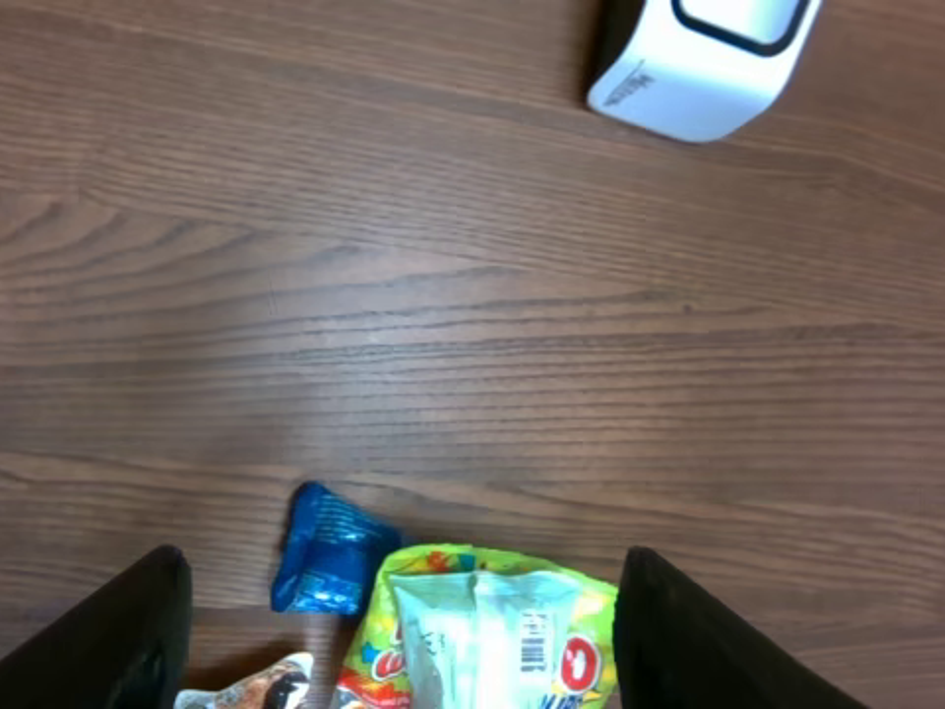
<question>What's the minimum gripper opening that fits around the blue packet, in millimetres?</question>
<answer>about 46mm</answer>
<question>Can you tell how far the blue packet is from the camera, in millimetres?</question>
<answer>about 310mm</answer>
